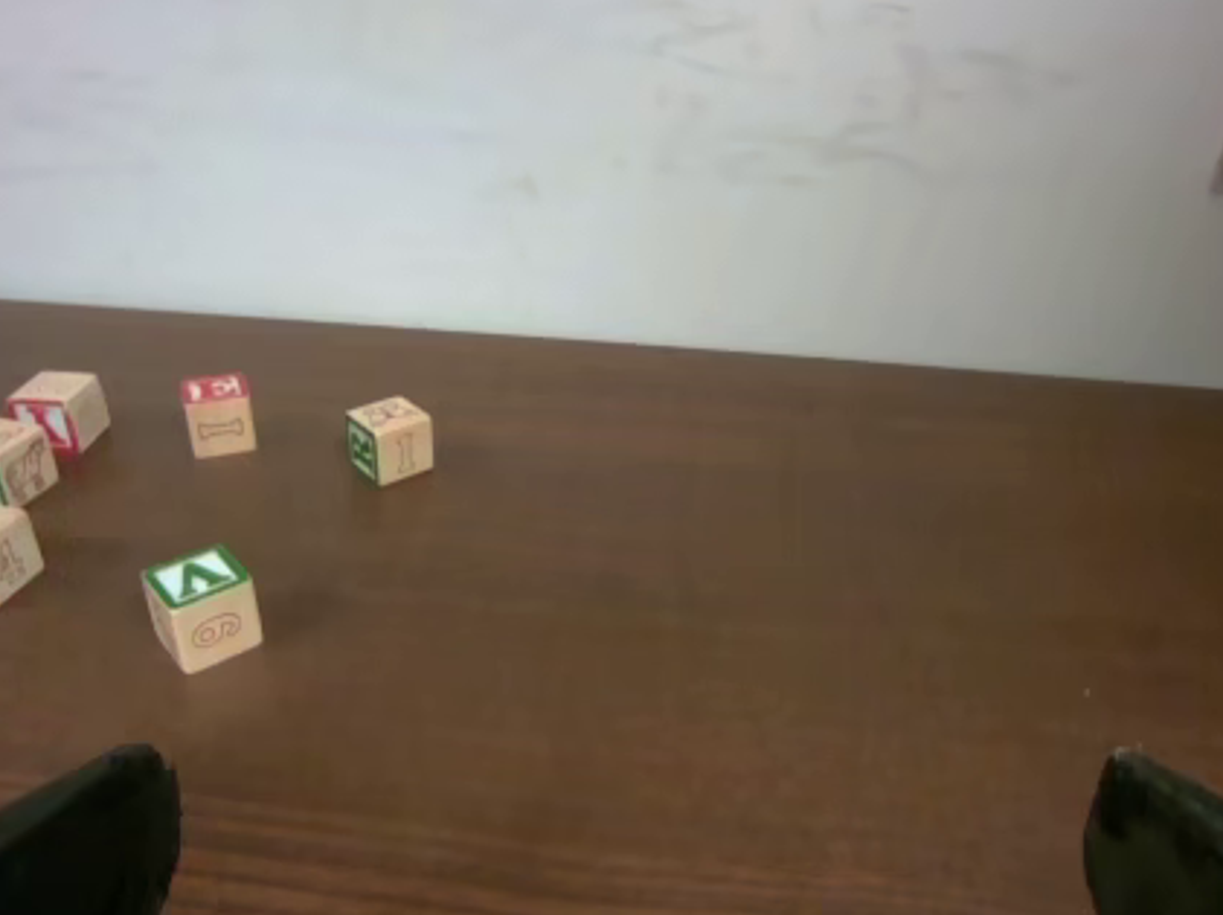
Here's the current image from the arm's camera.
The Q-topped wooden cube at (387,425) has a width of 38 mm.
